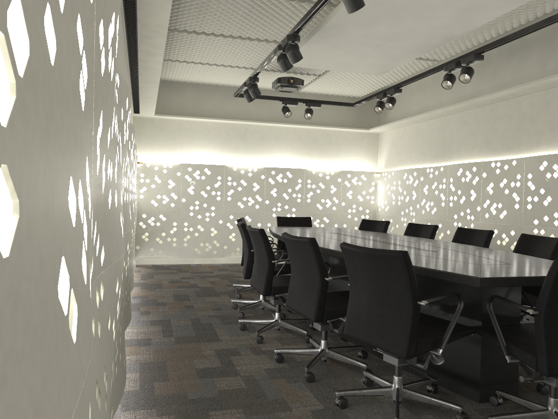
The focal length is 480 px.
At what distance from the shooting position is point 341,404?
86.6 inches

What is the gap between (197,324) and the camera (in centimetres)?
362

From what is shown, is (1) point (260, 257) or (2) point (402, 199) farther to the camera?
(2) point (402, 199)

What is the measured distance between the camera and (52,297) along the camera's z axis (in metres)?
0.37

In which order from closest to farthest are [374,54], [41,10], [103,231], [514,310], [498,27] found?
1. [41,10]
2. [103,231]
3. [514,310]
4. [374,54]
5. [498,27]

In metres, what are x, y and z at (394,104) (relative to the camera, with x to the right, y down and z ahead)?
(1.15, -1.04, 4.81)

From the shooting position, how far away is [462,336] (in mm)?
2145

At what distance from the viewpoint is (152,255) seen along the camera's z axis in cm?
671

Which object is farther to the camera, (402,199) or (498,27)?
(402,199)

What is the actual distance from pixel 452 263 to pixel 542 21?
5.69 ft

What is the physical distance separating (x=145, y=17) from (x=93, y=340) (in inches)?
94.6

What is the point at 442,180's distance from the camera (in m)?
5.87

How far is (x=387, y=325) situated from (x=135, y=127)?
5384 millimetres

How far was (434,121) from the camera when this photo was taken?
6153 mm

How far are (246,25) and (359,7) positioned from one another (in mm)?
2167

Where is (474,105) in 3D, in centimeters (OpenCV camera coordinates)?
(213, -113, 525)

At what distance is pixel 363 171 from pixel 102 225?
21.3 feet

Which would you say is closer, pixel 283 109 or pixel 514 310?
pixel 514 310

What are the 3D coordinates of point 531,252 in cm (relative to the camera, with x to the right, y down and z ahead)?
(169, 29, 324)

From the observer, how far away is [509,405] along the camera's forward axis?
7.52ft

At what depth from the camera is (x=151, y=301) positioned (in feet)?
14.3

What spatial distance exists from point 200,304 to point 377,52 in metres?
2.62

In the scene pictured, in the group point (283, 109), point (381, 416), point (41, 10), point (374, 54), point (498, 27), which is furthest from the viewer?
point (283, 109)
